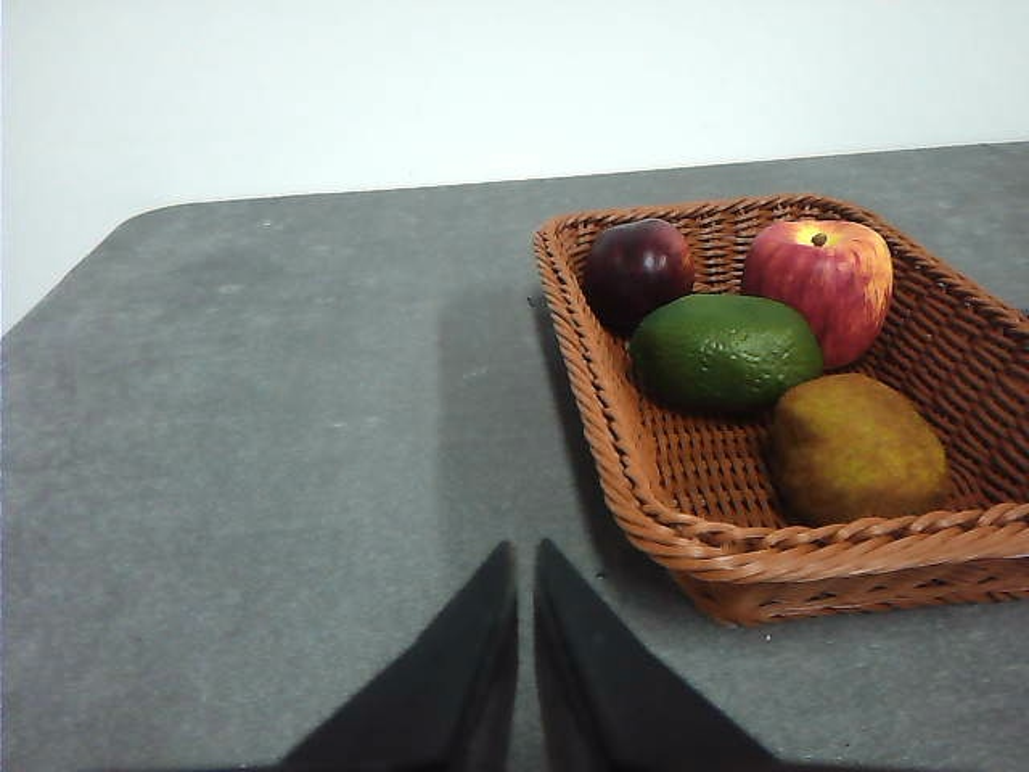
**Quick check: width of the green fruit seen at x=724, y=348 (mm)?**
Looks like 55 millimetres.

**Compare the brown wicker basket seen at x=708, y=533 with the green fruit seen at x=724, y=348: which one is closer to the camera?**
The brown wicker basket, by the look of it.

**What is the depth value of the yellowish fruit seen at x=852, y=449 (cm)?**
Approximately 25.4 centimetres.

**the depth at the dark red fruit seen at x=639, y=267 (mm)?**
It's about 380 millimetres away.

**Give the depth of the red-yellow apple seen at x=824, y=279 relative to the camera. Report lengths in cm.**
Close to 33.6 centimetres.

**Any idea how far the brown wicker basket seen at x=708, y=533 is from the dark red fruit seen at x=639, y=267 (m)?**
Looks like 0.200 metres.

